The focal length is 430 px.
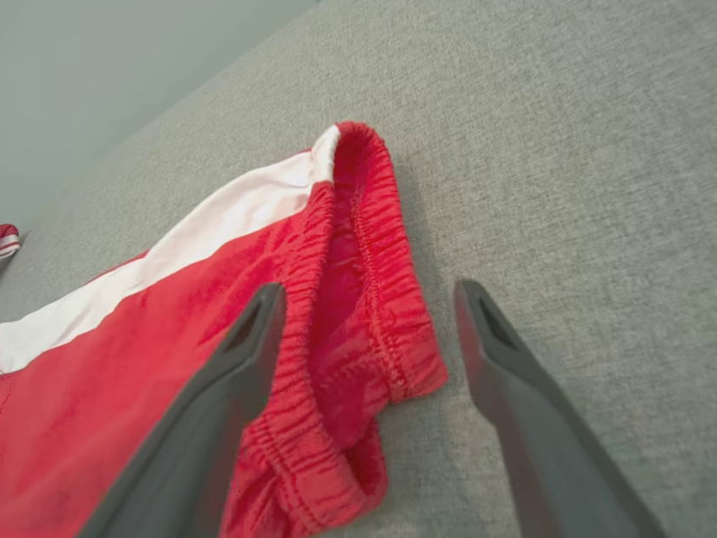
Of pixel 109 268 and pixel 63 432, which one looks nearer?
pixel 63 432

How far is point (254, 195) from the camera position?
7.58 inches

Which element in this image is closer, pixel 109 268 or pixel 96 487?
pixel 96 487

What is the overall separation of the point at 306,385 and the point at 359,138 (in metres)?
0.093

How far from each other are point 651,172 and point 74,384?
261 millimetres

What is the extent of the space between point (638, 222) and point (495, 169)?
47 millimetres

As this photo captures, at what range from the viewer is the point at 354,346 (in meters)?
0.133

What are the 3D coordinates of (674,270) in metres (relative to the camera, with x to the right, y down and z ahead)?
(0.080, 0.000, 0.106)

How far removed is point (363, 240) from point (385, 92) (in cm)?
8.2

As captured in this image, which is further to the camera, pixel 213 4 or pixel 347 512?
pixel 213 4

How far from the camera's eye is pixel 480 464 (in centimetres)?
11.5

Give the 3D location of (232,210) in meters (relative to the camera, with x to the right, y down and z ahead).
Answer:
(-0.059, -0.027, 0.198)

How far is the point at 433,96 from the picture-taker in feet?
0.568

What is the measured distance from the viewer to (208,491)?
0.065 meters

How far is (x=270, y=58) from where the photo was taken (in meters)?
0.283

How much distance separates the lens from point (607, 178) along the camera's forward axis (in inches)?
4.85

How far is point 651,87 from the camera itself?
0.415 ft

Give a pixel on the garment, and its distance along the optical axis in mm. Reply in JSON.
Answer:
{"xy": [148, 355], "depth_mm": 192}
